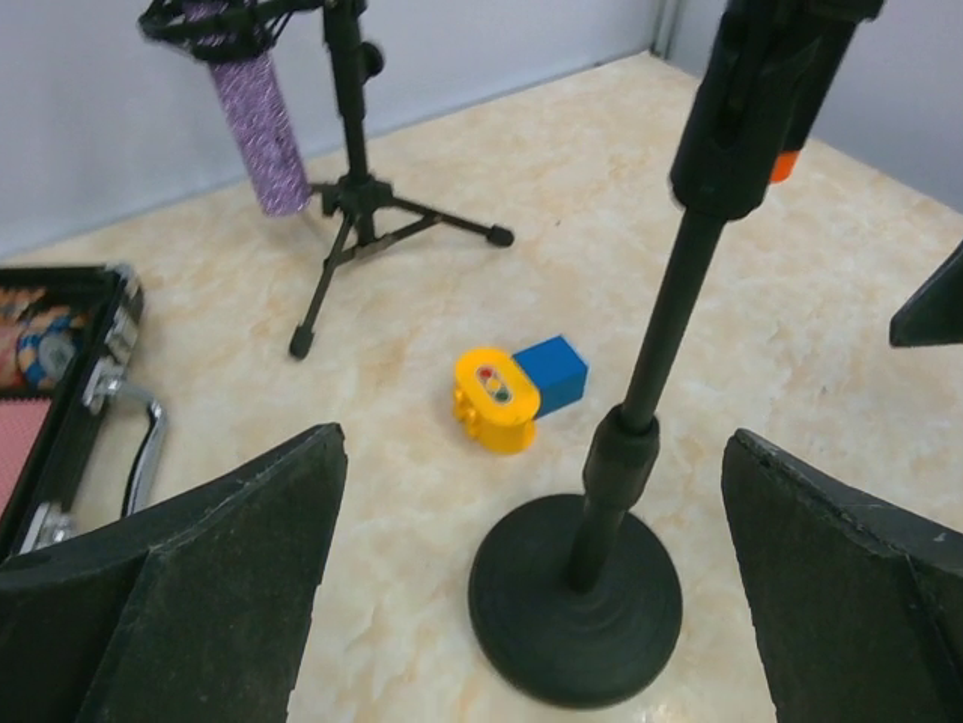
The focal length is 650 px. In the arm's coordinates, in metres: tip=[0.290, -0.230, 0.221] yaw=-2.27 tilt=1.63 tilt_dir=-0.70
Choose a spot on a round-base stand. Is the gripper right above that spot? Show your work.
Round-base stand: at (580, 646)
Where the gripper would land: (498, 714)
Gap right in the picture ≈ 0.037 m
Gap up in the picture ≈ 0.024 m
Picture right, in the arm's axes = (cos(yaw), sin(yaw)) = (cos(-2.27), sin(-2.27)) = (-0.644, -0.765)
Picture up, in the arm's axes = (-sin(yaw), cos(yaw)) = (0.765, -0.644)
Move = gap right × picture right + gap up × picture up = 0.037 × (-0.644, -0.765) + 0.024 × (0.765, -0.644) = (-0.005, -0.044) m
New position = tip + move = (0.290, -0.230) + (-0.005, -0.044) = (0.285, -0.274) m
Distance to move = √((-0.005)² + (-0.044)²) = 0.044 m
Lined up (within 0.02 m)? 0.044 ≥ 0.02, so no
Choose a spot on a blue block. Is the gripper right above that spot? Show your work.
Blue block: at (549, 362)
Where the gripper would land: (498, 714)
Gap right in the picture ≈ 0.025 m
Gap up in the picture ≈ 0.191 m
Picture right, in the arm's axes = (cos(yaw), sin(yaw)) = (cos(-2.27), sin(-2.27)) = (-0.644, -0.765)
Picture up, in the arm's axes = (-sin(yaw), cos(yaw)) = (0.765, -0.644)
Move = gap right × picture right + gap up × picture up = 0.025 × (-0.644, -0.765) + 0.191 × (0.765, -0.644) = (0.130, -0.142) m
New position = tip + move = (0.290, -0.230) + (0.130, -0.142) = (0.420, -0.372) m
Distance to move = √(0.130² + (-0.142)²) = 0.193 m
Lined up (within 0.02 m)? 0.193 ≥ 0.02, so no
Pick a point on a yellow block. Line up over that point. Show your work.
Yellow block: at (495, 392)
Where the gripper would land: (498, 714)
Gap right in the picture ≈ -0.008 m
Gap up in the picture ≈ 0.165 m
Picture right, in the arm's axes = (cos(yaw), sin(yaw)) = (cos(-2.27), sin(-2.27)) = (-0.644, -0.765)
Picture up, in the arm's axes = (-sin(yaw), cos(yaw)) = (0.765, -0.644)
Move = gap right × picture right + gap up × picture up = -0.008 × (-0.644, -0.765) + 0.165 × (0.765, -0.644) = (0.131, -0.100) m
New position = tip + move = (0.290, -0.230) + (0.131, -0.100) = (0.421, -0.330) m
Distance to move = √(0.131² + (-0.100)²) = 0.165 m
Lined up to begin with (within 0.02 m)? 0.165 ≥ 0.02, so no
